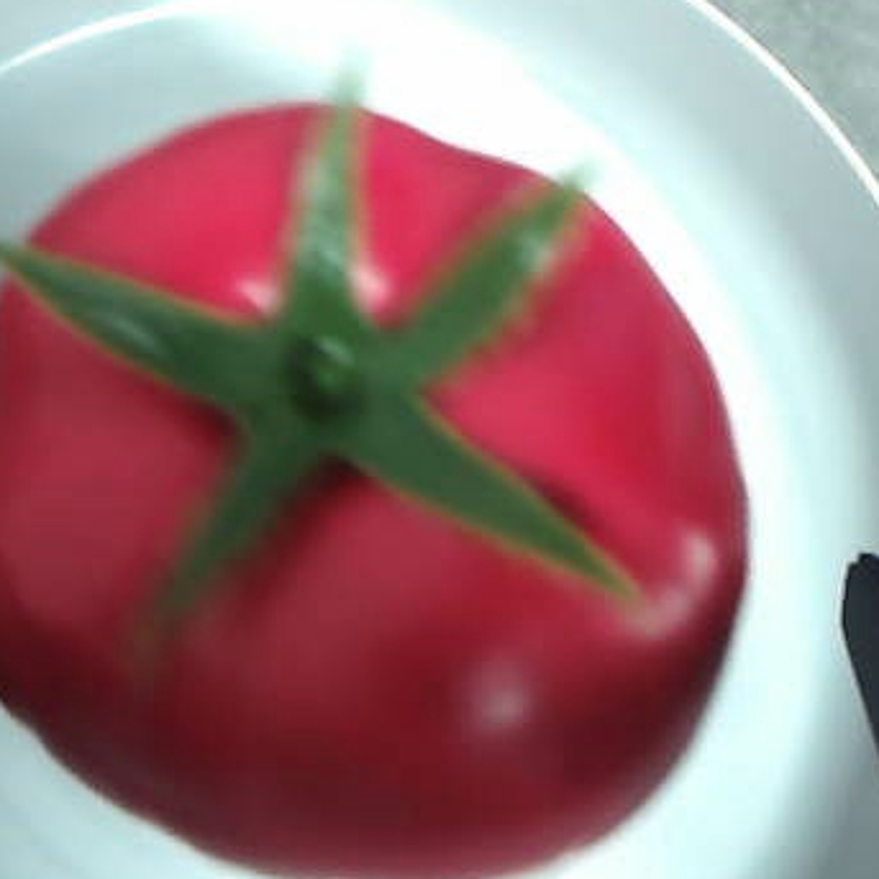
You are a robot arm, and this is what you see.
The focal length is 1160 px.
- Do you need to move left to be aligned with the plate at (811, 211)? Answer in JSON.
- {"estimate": false}
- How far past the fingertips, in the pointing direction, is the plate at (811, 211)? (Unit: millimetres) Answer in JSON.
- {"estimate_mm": 65}
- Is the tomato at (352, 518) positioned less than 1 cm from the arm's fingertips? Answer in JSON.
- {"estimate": false}
